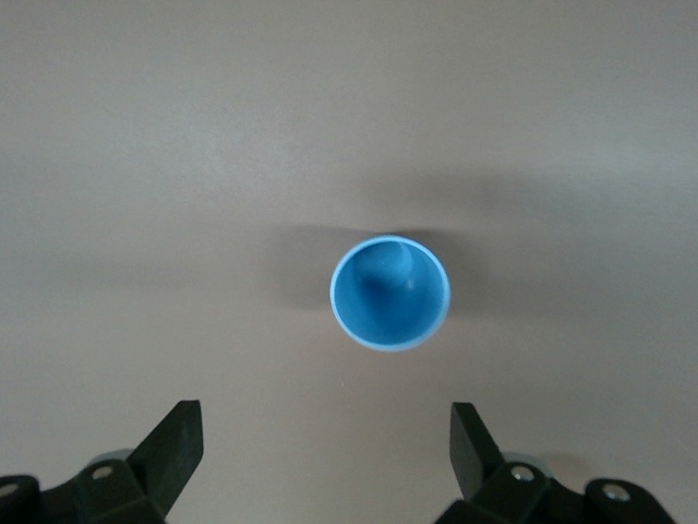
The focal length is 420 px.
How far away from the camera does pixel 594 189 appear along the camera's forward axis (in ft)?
1.183

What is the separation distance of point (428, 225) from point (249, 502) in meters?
0.343

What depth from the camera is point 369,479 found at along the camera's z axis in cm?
43.3

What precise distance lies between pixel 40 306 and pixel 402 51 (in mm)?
405

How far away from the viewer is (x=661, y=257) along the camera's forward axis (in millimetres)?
372

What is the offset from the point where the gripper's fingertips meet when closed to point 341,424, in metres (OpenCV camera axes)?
(0.000, 0.094, 0.256)

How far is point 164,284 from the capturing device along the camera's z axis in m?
0.393

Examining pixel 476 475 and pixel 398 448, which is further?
pixel 398 448

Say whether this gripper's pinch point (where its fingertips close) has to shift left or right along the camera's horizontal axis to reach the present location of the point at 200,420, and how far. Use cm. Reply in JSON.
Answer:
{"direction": "left", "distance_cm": 4.5}

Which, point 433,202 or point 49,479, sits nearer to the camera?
point 433,202

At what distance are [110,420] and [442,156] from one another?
415 mm

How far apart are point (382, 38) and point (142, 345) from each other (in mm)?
353

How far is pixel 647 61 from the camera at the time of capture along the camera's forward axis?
336mm

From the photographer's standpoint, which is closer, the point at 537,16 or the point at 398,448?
the point at 537,16

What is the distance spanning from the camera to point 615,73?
339 mm

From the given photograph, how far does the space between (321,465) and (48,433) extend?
11.18 inches

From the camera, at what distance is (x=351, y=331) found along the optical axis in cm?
29.6

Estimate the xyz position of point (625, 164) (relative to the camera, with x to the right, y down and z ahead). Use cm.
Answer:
(23.1, -8.7, 35.5)

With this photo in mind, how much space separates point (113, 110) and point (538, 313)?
1.366 ft

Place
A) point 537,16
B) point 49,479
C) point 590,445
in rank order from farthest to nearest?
point 49,479
point 590,445
point 537,16

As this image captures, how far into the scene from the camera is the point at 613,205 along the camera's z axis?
0.363 metres

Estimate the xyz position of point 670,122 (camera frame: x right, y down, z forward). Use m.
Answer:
(0.262, -0.119, 0.346)

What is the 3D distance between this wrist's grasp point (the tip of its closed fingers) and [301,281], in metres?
0.232

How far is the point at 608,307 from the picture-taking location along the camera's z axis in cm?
38.4

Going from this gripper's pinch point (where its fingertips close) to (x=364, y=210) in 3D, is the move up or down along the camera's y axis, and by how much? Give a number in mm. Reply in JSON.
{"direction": "up", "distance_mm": 112}

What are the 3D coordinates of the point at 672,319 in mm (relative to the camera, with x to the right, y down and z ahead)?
(294, 48, 385)

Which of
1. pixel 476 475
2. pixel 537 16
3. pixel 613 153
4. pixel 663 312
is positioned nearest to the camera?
pixel 476 475
